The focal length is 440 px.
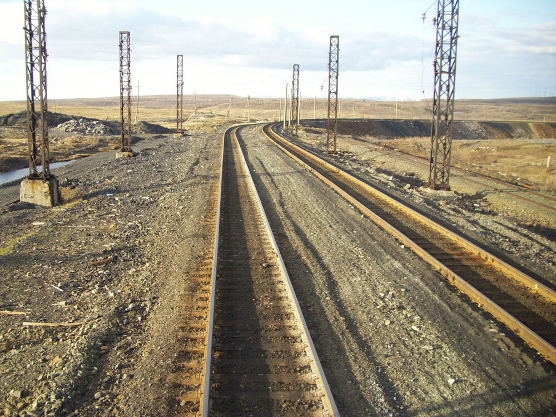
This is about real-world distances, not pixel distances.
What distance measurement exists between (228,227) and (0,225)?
282 inches

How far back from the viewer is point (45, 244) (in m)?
10.6

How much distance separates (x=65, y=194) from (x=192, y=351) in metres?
14.6

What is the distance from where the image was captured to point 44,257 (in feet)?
31.6

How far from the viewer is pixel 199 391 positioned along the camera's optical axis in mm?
4852

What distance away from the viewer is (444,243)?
10320 mm

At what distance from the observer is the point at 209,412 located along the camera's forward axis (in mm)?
4531

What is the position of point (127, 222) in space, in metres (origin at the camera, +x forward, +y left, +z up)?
(12.47, 4.29, -0.39)

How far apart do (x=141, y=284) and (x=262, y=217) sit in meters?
4.78

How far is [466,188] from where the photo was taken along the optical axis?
63.4 ft

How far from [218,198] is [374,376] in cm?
966

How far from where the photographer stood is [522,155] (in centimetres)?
3766

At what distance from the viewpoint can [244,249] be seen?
31.5 feet

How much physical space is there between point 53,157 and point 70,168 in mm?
8858

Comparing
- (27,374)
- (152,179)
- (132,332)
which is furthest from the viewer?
(152,179)

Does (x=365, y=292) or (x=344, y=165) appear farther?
(x=344, y=165)

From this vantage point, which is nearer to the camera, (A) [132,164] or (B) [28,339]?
(B) [28,339]

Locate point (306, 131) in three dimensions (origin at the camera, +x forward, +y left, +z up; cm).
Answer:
(6028, -388, 1063)

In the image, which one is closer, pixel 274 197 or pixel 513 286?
pixel 513 286

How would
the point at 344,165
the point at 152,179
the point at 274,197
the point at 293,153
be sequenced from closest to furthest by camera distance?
the point at 274,197 < the point at 152,179 < the point at 344,165 < the point at 293,153

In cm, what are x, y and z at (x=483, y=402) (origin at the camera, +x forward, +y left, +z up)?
(490, -231, -217)

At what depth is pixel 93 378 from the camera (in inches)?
206

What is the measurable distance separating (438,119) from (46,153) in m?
15.6
